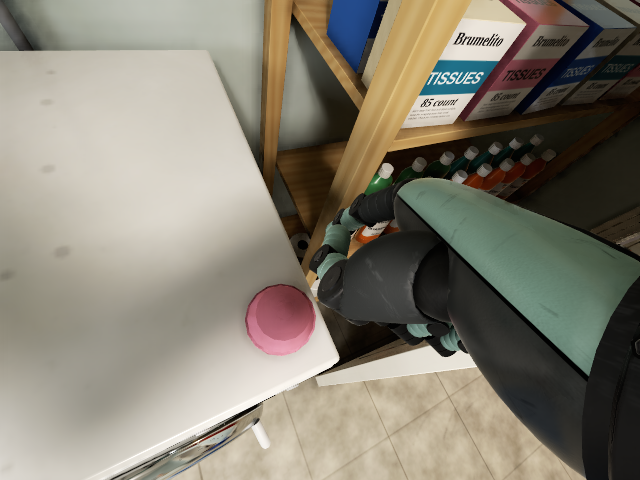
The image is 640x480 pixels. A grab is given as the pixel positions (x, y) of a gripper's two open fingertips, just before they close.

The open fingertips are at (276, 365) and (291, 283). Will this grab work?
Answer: Yes

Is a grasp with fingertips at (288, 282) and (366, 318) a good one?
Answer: No

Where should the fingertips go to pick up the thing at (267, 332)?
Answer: [[237, 302], [322, 337]]

